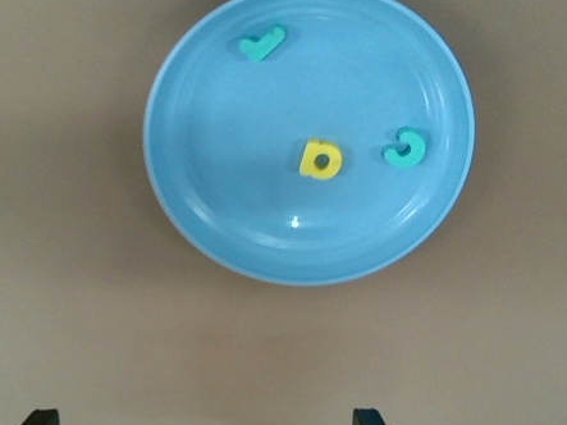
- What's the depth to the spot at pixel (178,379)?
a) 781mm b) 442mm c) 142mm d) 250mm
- b) 442mm
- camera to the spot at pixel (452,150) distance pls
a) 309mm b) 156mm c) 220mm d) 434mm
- a) 309mm
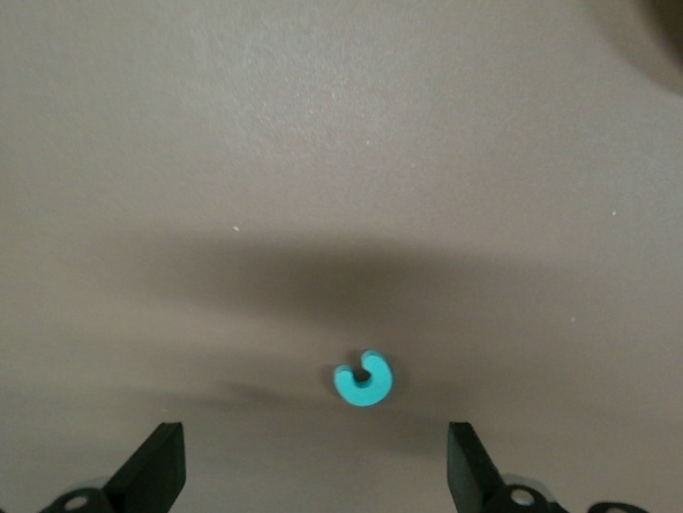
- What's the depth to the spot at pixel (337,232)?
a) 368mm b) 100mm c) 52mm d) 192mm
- d) 192mm
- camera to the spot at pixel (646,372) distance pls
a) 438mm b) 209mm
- b) 209mm
